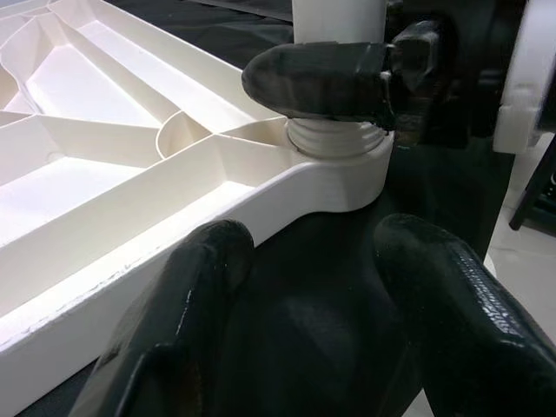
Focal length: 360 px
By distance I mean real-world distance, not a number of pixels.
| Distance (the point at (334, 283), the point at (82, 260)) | 10.2 centimeters |
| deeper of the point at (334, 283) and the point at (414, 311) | the point at (334, 283) |
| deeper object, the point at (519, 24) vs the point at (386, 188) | the point at (386, 188) |
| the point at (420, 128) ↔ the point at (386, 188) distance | 8.3 centimeters |
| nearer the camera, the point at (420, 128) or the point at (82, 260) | the point at (420, 128) |
